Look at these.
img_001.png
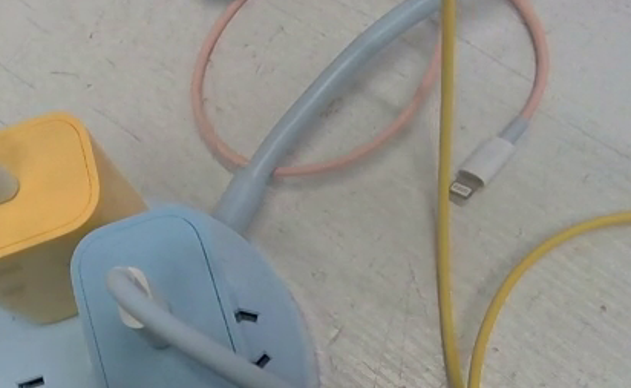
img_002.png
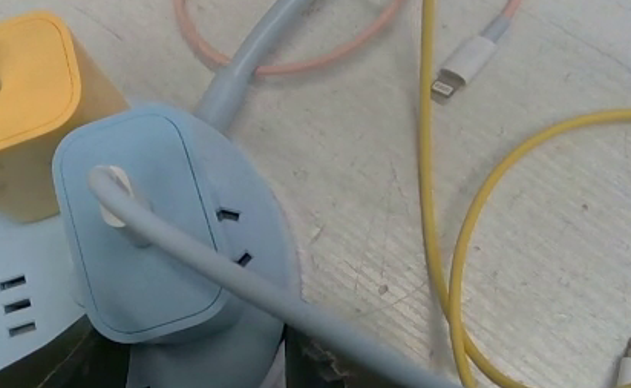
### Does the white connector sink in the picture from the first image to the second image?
No.

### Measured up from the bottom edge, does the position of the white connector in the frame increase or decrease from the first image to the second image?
Increase.

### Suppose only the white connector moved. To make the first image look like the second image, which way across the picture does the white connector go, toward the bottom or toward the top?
Toward the top.

